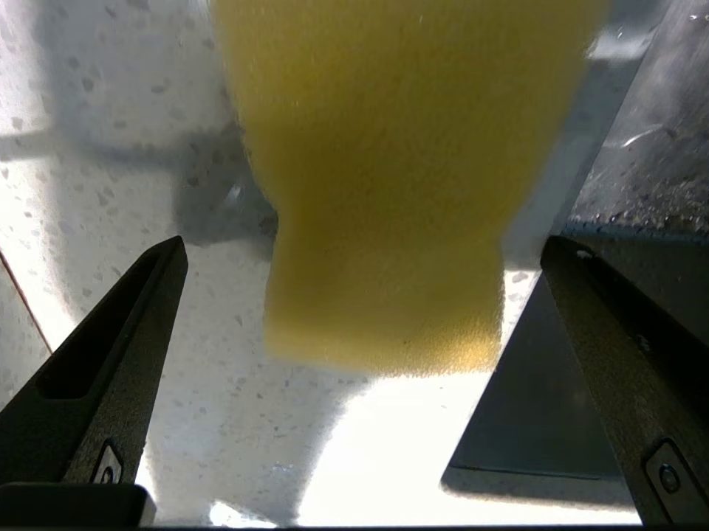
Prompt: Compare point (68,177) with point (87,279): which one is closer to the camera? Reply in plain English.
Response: Closer: point (68,177)

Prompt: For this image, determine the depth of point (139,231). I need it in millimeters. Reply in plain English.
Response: Maybe 137 millimetres.

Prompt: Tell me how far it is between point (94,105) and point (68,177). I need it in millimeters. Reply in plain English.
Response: Estimated: 23 millimetres.

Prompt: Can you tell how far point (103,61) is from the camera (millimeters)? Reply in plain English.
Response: Its depth is about 108 millimetres.

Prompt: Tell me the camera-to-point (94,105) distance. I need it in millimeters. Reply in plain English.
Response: Close to 114 millimetres.

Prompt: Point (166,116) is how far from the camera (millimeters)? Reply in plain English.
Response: About 117 millimetres from the camera.

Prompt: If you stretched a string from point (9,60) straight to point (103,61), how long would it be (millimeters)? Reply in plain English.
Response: Approximately 22 millimetres.

